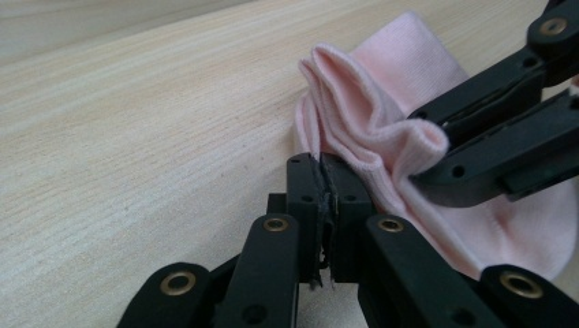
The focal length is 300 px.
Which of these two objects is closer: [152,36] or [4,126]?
[4,126]

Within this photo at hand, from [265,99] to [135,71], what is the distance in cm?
5.8

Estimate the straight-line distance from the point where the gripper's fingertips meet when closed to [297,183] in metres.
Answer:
0.039

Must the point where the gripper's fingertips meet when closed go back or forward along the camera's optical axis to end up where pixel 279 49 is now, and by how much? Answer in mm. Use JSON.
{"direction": "forward", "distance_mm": 44}

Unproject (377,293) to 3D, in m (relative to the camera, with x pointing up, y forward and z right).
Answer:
(-0.027, 0.061, 0.018)

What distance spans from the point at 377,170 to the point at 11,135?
12.5cm

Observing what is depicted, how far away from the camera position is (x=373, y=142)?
3.14 inches

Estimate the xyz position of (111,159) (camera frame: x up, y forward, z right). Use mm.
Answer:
(2, 107, -65)

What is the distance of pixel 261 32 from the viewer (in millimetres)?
162

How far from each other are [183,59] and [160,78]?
0.64 inches

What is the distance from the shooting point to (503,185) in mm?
74

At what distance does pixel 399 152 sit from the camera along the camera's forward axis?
0.076 metres

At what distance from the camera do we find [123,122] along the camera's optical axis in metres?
0.116

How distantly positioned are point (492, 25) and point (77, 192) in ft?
0.933

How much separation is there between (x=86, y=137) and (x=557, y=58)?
14.9 centimetres

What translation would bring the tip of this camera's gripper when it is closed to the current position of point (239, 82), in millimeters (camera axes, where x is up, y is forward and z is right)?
(46, 26, -33)

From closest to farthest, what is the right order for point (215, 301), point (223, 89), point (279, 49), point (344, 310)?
point (215, 301) < point (344, 310) < point (223, 89) < point (279, 49)

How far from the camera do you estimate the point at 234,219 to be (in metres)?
0.105

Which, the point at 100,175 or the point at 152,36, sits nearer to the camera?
the point at 100,175

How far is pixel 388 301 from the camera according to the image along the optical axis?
5.6cm

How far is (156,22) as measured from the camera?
0.488 ft

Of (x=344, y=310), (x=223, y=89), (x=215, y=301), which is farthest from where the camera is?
(x=223, y=89)

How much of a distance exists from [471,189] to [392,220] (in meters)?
0.029

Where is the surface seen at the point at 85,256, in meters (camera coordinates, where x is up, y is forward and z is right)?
(-0.028, 0.090, -0.062)

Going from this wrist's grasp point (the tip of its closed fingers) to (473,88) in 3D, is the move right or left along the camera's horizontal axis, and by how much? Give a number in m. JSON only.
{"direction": "right", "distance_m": 0.040}

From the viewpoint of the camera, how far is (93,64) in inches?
5.01

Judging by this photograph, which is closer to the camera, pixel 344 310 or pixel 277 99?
pixel 344 310
